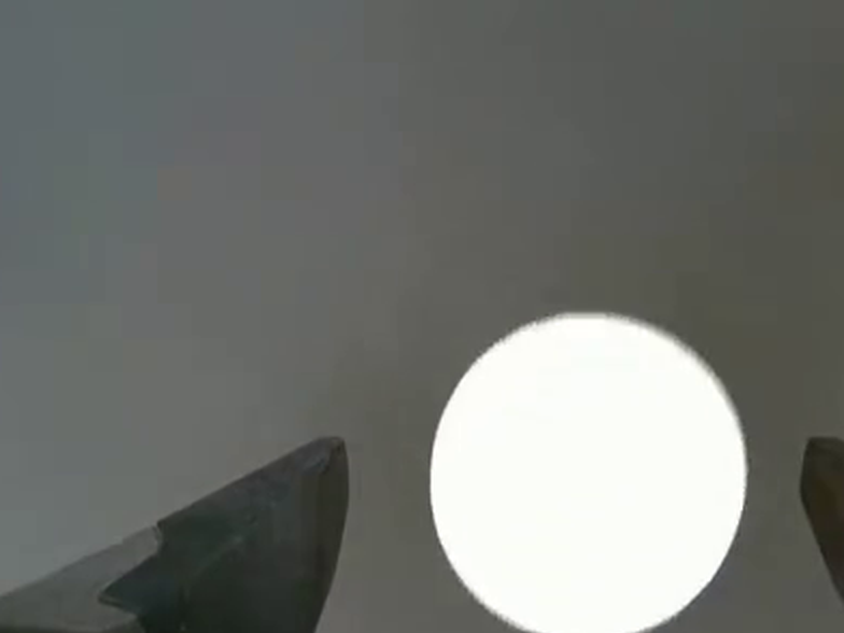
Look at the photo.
| fingertips → the cap located at (591, 476) (cm) | 1.1 |
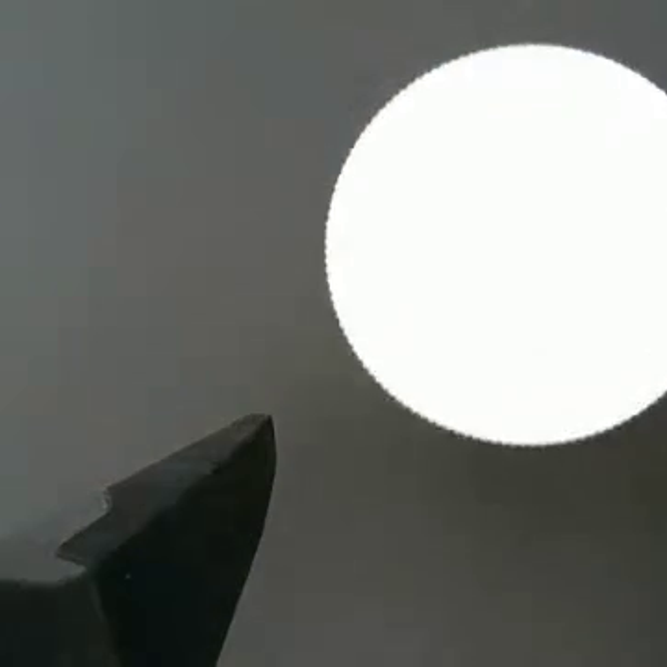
| fingertips → the cap located at (530, 241) (cm) | 4.7 |
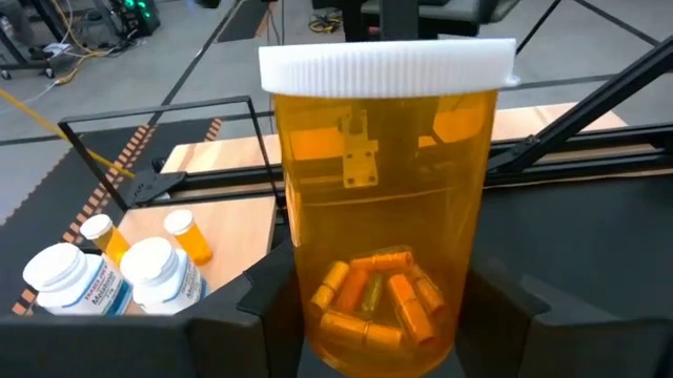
| fingertips → the orange bottle located at (384, 200) (cm) | 4.6 |
